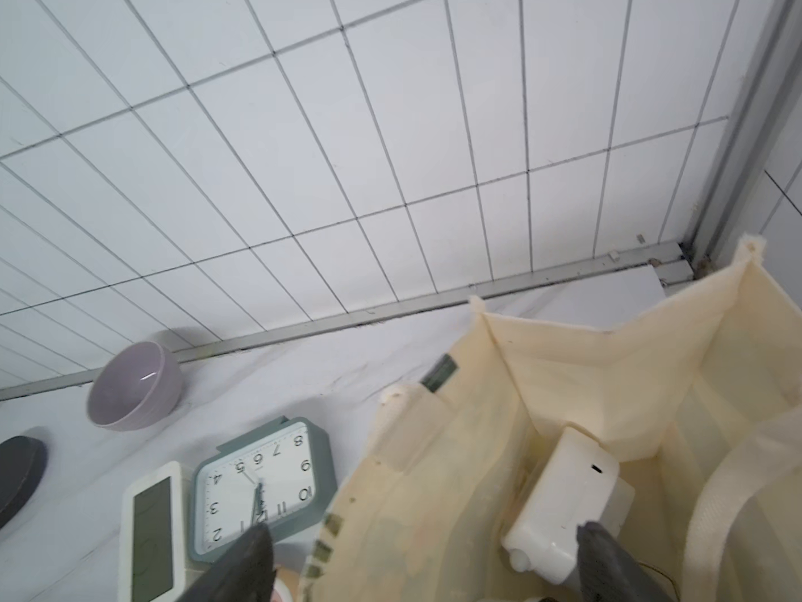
How far into the scene is the white alarm clock at (567, 505), counting from the camera (inches)? Number only. -> 9.1
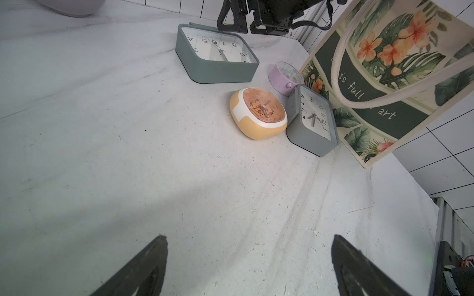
How far into the scene is the small lilac clock at (285, 74), counting from the camera (inches)? Number only. -> 15.9
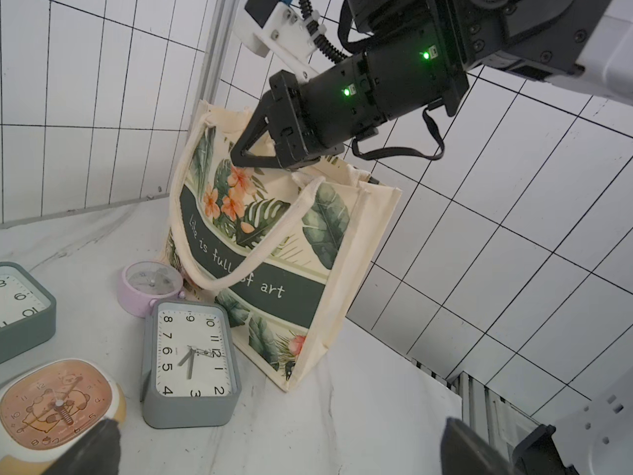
How far into the scene is the canvas bag at (340, 255), counting from the camera (inches)? Number only. -> 14.3
